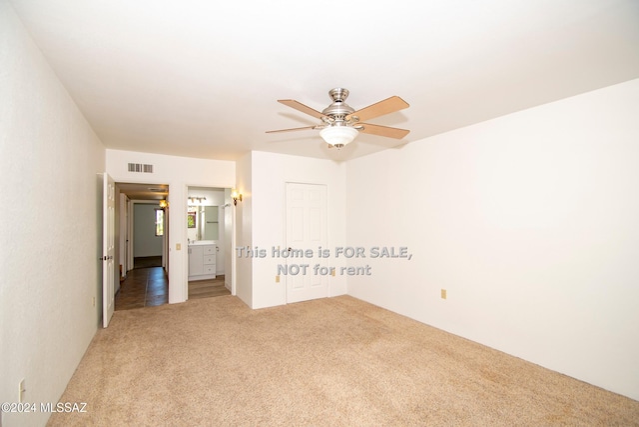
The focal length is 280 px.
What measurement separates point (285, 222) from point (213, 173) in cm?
171

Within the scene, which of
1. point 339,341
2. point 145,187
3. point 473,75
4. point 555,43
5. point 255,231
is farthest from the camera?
point 145,187

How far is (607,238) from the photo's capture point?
2.39 metres

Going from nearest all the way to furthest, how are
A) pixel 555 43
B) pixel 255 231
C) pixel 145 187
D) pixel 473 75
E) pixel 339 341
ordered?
pixel 555 43, pixel 473 75, pixel 339 341, pixel 255 231, pixel 145 187

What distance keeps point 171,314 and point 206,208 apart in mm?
4335

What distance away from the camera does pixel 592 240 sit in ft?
8.09

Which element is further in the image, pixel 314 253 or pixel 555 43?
pixel 314 253

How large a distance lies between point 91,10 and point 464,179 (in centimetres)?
364

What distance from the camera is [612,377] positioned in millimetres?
2344

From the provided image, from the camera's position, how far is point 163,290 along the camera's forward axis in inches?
236

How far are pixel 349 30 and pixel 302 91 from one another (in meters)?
0.83

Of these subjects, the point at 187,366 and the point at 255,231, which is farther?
the point at 255,231

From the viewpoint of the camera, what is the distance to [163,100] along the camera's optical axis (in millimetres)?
2656

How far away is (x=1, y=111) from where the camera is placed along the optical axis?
1.44 metres

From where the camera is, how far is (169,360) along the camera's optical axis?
2.88 meters

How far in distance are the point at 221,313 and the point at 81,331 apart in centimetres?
177

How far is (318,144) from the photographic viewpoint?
4199 millimetres

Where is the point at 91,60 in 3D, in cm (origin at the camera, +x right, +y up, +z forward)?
(-161, 108, 200)

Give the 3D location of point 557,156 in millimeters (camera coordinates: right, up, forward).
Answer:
(2254, 539, 2678)

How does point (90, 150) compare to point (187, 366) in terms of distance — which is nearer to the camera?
point (187, 366)

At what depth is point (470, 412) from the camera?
210cm

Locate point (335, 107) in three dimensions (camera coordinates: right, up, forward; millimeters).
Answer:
(125, 800, 2139)

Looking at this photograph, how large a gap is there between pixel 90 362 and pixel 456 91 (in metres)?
4.32
